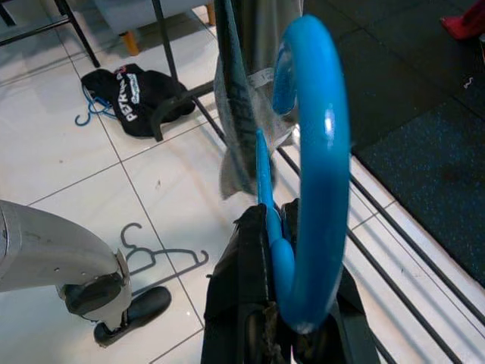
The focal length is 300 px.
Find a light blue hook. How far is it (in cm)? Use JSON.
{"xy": [308, 79], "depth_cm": 5.2}
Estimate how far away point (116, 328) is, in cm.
67.8
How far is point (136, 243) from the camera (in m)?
0.830
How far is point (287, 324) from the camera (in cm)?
6.2
